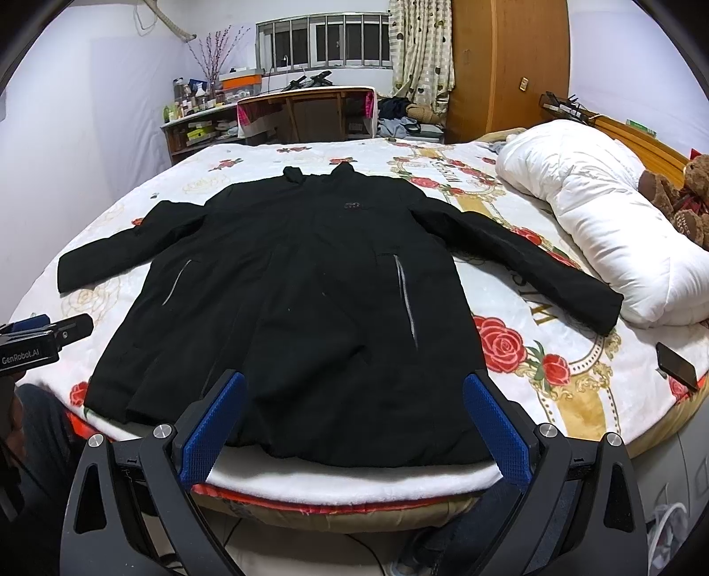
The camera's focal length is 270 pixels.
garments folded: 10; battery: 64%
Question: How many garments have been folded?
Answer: 10 garments

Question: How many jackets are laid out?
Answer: There is one jacket laid out.

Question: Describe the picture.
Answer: A black garment with long sleeves lies spread on a bed with a floral cover, with gripper jaws in front and a desk, window and wooden cabinet behind.

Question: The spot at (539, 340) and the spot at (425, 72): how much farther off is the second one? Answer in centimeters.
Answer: 111.8

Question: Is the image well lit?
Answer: Yes, the room is brightly lit and most things are easy to see.

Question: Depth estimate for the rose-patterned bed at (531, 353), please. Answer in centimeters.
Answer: 31.5

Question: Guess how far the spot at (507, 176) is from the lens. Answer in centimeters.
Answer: 77.9

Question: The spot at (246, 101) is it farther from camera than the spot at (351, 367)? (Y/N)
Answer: Y

